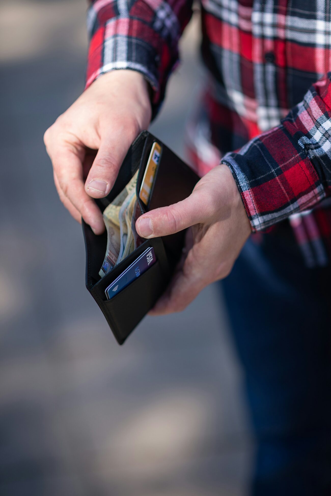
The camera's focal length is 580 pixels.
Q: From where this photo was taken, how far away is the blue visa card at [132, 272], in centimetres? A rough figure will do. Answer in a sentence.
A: It's about 46 centimetres away.
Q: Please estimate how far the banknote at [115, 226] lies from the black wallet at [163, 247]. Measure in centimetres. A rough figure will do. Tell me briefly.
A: Looks like 5 centimetres.
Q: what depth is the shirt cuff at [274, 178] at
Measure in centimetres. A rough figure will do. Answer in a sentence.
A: It's about 47 centimetres away.
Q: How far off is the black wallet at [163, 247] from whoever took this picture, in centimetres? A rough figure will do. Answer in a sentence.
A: The camera is 48 centimetres from the black wallet at [163, 247].
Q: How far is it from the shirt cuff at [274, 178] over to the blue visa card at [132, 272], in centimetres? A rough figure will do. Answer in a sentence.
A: It comes to 14 centimetres.
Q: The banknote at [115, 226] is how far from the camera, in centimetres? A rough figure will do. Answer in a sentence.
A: It's 50 centimetres away.
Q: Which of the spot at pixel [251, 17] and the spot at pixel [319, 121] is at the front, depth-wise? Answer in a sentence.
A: Pretty sure it's the spot at pixel [319, 121].
